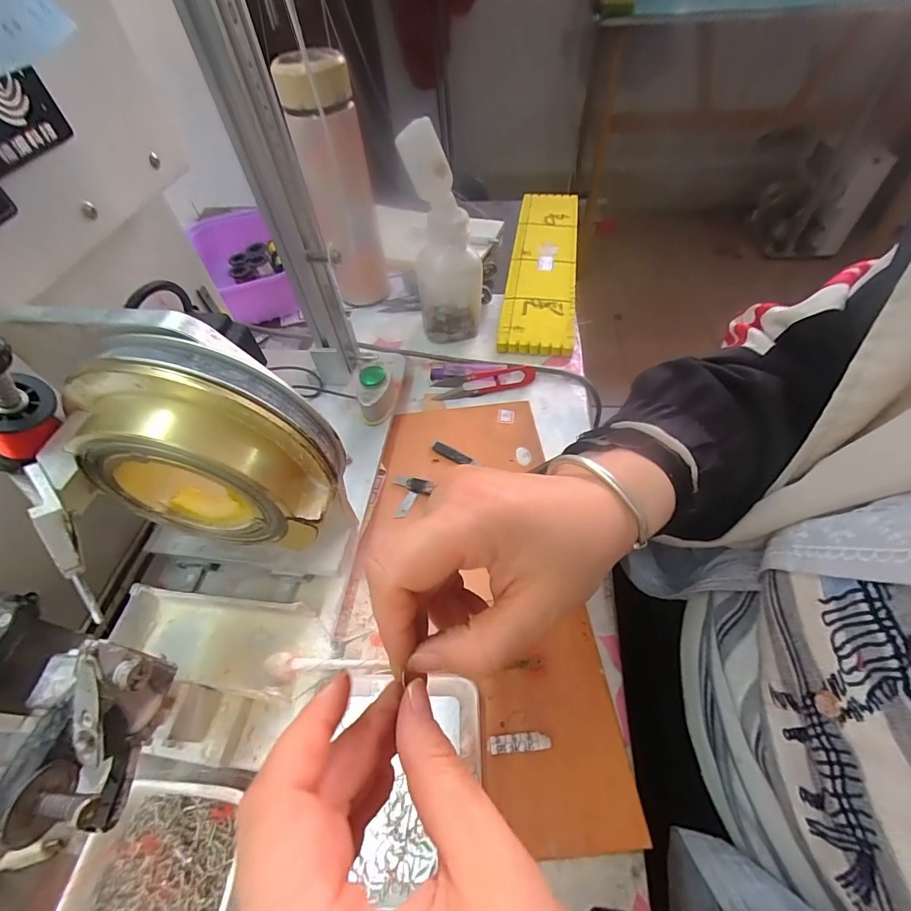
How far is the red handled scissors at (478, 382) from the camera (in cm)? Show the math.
Edge pixels: (432, 386), (537, 375)
Actual span across the view ≈ 10.3 cm
Span in the image = √((537 − 432)² + (386 − 375)²) = 106 px
Focal length ≈ 430 px
Depth = focal length × actual span / span in the image = 430 × 10.3 / 106 = 41.8 cm
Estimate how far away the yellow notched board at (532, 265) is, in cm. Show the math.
Edge pixels: (544, 194), (535, 355)
Actual span across the view ≈ 20.7 cm
Span in the image = √((544 − 535)² + (355 − 194)²) = 161 px
Depth = focal length × actual span / span in the image = 430 × 20.7 / 161 = 55.3 cm
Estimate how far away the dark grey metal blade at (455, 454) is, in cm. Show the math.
Edge pixels: (432, 443), (474, 464)
Actual span across the view ≈ 4.1 cm
Span in the image = √((474 − 432)² + (464 − 443)²) = 47 px
Depth = focal length × actual span / span in the image = 430 × 4.1 / 47 = 37.5 cm
